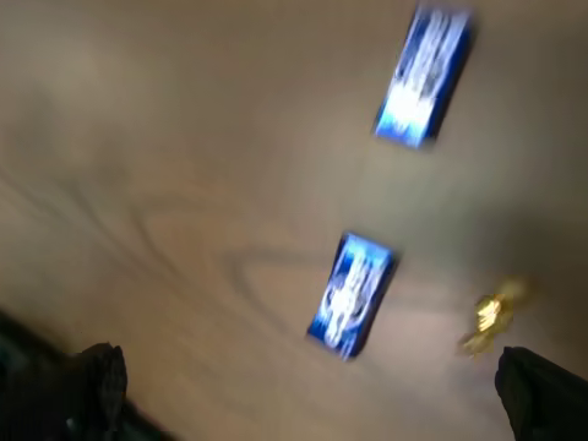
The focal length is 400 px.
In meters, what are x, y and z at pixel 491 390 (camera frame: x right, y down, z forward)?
(0.124, 0.106, 0.242)

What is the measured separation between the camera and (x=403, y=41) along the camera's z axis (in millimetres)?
268

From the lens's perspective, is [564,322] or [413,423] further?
[413,423]

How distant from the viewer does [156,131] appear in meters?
0.365

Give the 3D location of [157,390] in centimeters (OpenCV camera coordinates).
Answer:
(-12.2, 15.2, 36.3)

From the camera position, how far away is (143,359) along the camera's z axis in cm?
37.0

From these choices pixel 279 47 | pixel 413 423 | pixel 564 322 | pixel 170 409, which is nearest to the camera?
pixel 564 322

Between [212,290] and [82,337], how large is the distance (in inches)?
6.62

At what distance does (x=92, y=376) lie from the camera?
85 millimetres

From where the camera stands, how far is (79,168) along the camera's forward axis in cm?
41.1

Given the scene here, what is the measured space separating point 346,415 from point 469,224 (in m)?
0.160

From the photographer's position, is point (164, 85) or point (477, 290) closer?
point (477, 290)

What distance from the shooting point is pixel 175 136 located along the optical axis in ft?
1.166

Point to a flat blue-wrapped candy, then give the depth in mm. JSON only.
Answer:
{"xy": [352, 294], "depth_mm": 260}

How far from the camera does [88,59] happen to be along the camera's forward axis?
407 millimetres

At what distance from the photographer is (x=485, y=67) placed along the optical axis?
245mm

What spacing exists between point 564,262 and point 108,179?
37.9cm

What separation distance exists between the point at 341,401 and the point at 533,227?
0.576 ft
